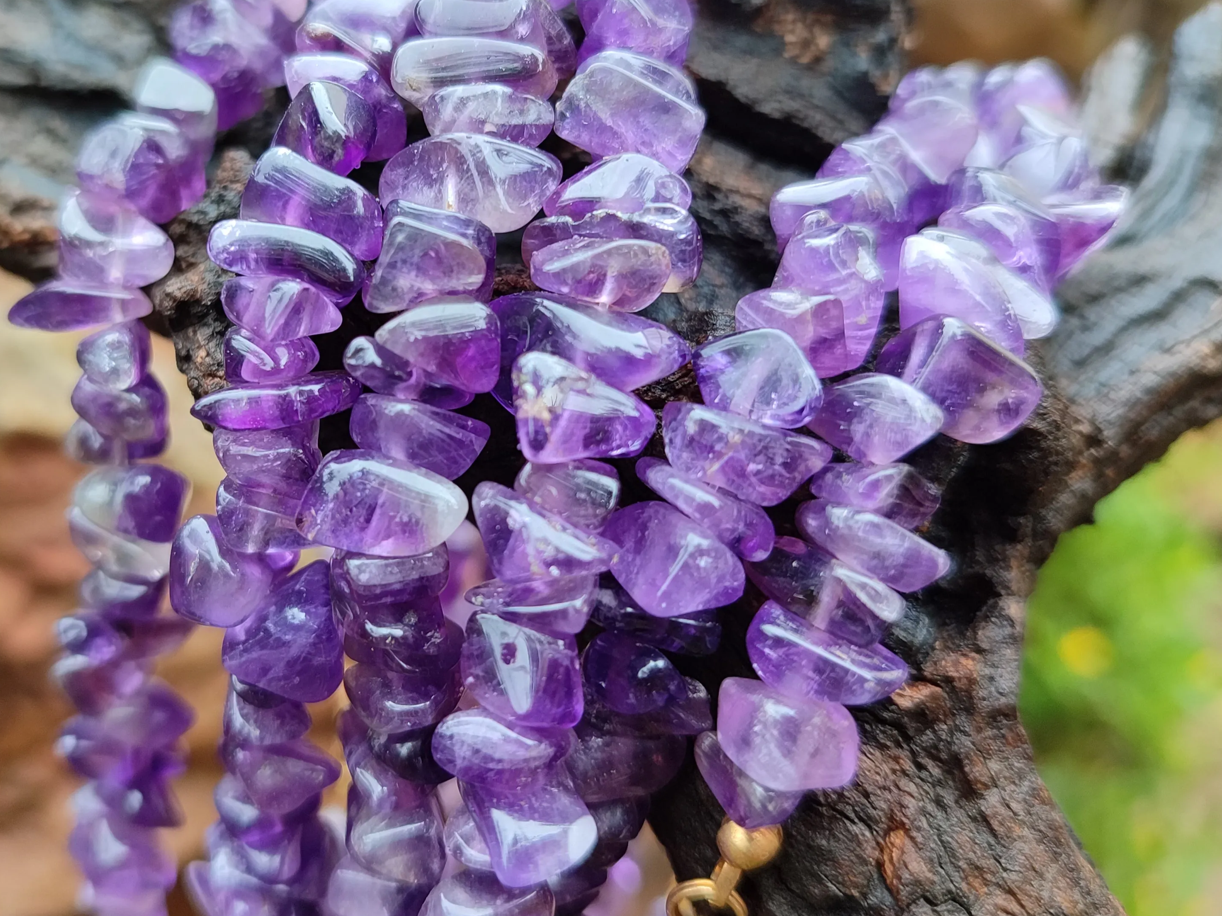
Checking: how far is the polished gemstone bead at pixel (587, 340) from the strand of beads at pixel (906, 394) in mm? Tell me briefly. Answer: That's roughly 17 millimeters.
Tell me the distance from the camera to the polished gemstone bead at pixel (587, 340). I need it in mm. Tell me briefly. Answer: Looks like 73 millimeters.
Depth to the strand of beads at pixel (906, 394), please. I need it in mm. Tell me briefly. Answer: The depth is 73 millimeters.
